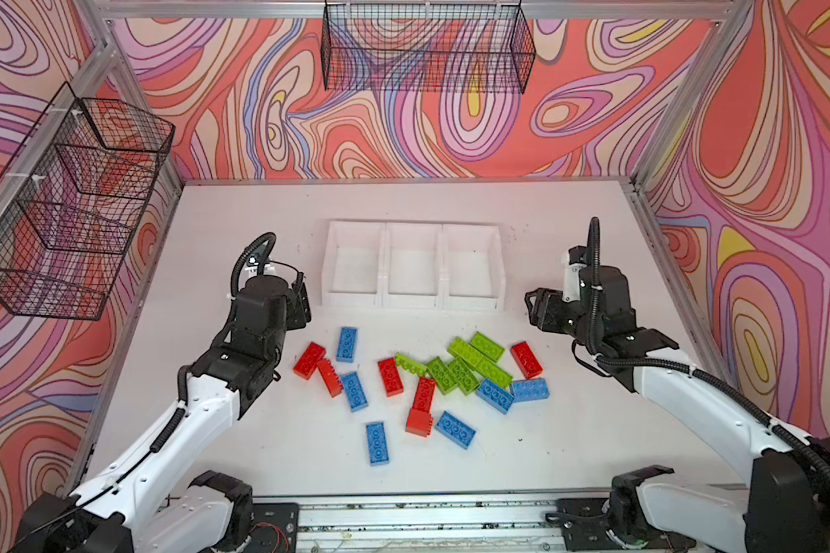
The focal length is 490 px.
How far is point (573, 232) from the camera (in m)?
1.141
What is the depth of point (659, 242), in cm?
117.8
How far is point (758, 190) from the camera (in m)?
0.881
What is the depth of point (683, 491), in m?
0.589
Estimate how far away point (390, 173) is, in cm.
127.7
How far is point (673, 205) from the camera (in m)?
1.158
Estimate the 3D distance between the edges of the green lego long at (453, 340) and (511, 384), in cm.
13.1
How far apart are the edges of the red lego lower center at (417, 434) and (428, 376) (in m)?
0.102
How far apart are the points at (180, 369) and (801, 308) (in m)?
0.936
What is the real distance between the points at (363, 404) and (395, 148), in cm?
62.9
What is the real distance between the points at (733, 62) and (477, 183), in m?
0.589
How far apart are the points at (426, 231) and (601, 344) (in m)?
0.467
